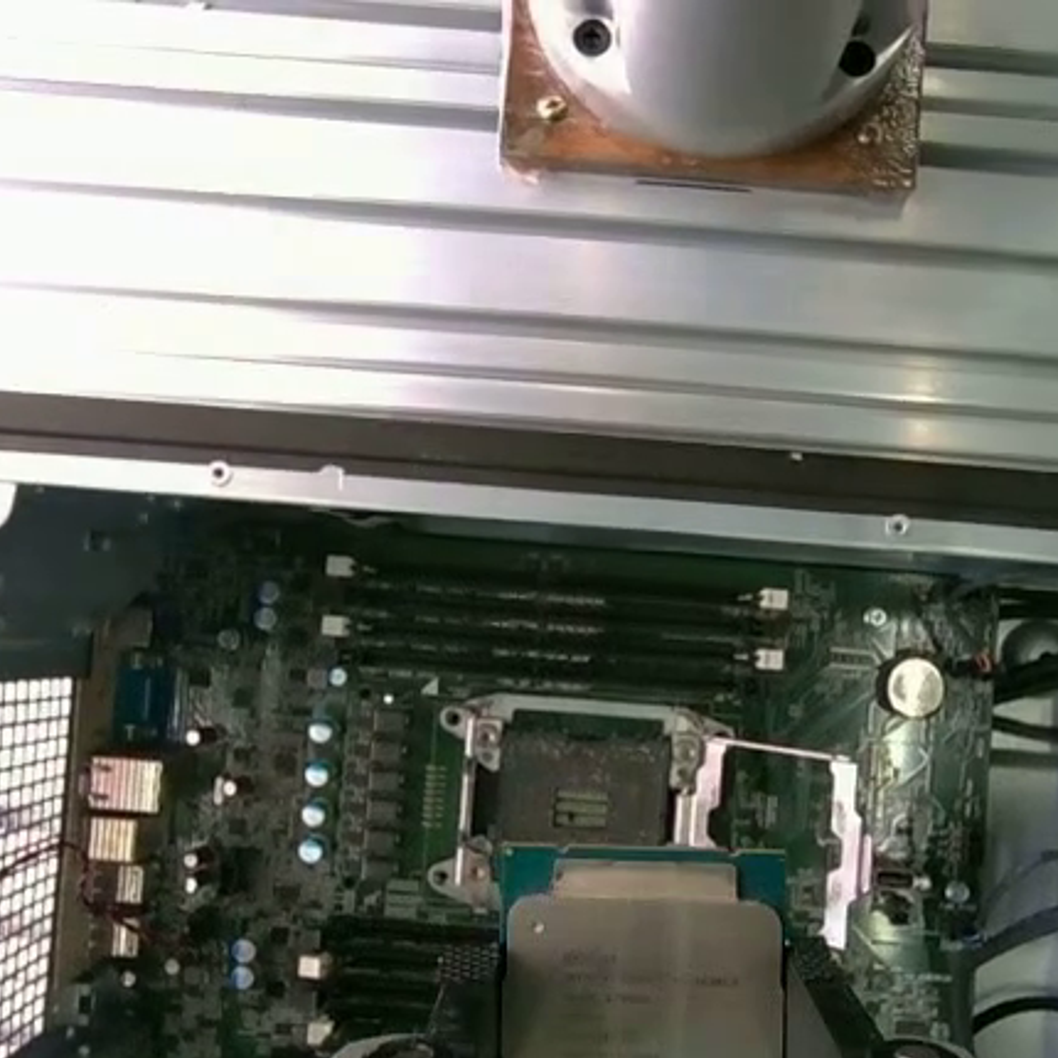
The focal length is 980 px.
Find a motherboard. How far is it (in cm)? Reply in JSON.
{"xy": [372, 702], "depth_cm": 34.3}
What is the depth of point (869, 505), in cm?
19.7
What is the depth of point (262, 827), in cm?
34.1
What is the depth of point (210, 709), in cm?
34.3
